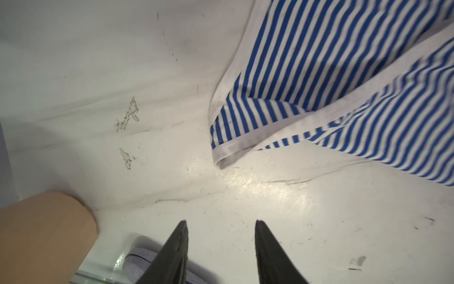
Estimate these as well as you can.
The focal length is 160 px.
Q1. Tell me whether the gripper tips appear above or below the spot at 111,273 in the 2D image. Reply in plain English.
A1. In the 2D image, the gripper tips are above the spot at 111,273.

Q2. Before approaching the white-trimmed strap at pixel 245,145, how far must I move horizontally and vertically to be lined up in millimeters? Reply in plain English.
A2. Shift it 27 millimeters to the right and 2 millimeters up.

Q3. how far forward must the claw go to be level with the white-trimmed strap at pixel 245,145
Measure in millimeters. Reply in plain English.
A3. Still 97 millimeters.

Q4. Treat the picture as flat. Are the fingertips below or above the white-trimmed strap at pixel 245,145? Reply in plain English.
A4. In the picture, the fingertips are below the white-trimmed strap at pixel 245,145.

